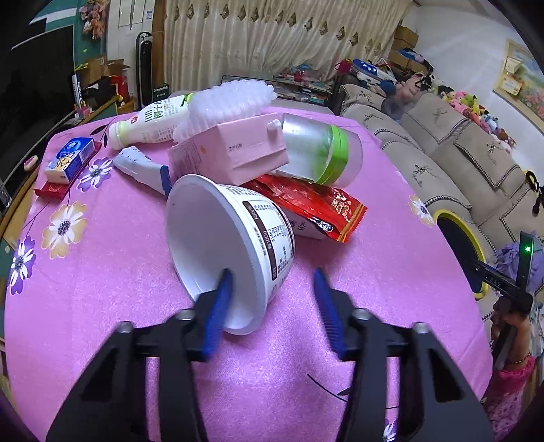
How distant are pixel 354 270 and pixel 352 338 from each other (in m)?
0.120

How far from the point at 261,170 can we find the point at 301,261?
0.085 metres

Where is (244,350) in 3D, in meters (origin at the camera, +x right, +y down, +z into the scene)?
(-0.017, 0.086, 0.125)

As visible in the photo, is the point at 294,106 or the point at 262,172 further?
the point at 294,106

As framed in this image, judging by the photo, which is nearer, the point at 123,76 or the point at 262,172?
the point at 262,172

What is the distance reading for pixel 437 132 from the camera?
1.247 metres

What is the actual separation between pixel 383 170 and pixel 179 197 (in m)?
0.311

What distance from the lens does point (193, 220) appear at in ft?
0.390

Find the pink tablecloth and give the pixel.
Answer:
(102, 272)

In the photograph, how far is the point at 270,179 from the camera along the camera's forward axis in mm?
169

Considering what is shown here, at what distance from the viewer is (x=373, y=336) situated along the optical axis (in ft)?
0.206

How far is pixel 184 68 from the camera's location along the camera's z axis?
6.212ft

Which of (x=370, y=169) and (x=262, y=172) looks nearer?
(x=262, y=172)

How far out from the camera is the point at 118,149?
217 mm

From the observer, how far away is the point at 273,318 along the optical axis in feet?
0.463

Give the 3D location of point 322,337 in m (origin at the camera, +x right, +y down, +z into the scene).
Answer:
(0.040, 0.084, 0.137)

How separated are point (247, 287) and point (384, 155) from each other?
0.353 metres

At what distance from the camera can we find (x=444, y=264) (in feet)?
0.682
